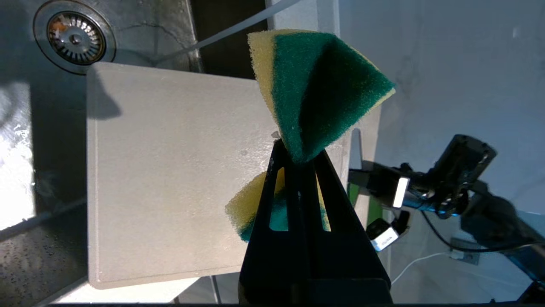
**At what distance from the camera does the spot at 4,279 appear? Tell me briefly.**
The spot at 4,279 lies at roughly 12.9 inches from the camera.

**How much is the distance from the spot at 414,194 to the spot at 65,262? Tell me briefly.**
The 3D distance between the spot at 414,194 and the spot at 65,262 comes to 18.9 inches.

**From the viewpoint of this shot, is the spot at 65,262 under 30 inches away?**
yes

